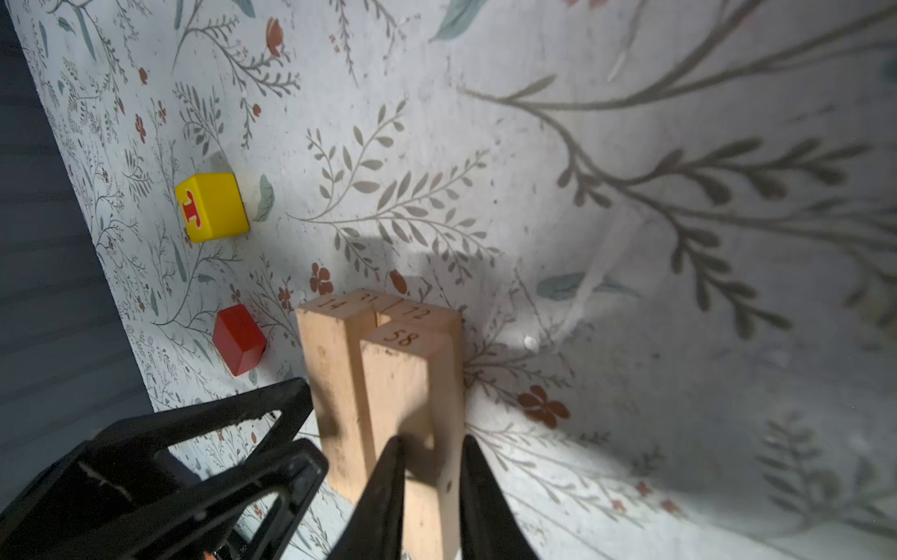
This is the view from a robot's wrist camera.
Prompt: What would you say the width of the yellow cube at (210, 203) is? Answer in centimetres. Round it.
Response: 3 centimeters

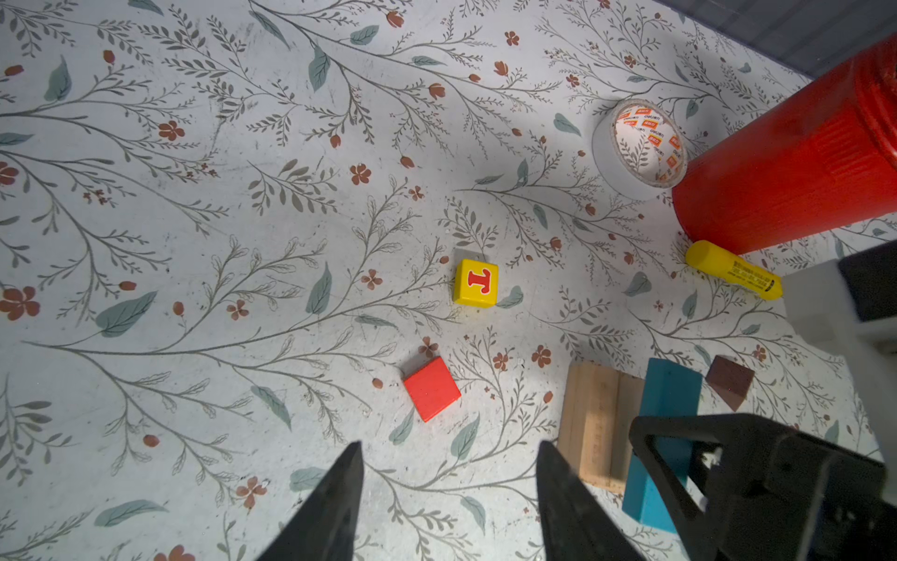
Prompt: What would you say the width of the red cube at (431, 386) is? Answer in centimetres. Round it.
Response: 3 centimeters

